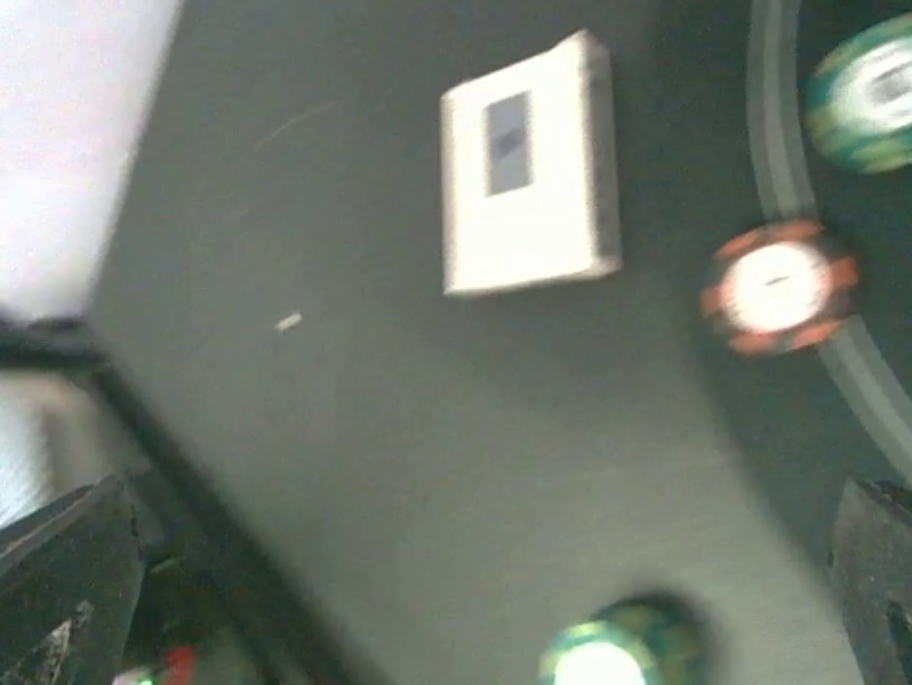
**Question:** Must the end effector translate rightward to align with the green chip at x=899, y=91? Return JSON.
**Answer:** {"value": true}

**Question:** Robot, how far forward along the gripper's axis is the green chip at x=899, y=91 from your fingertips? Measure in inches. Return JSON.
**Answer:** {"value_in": 5.6}

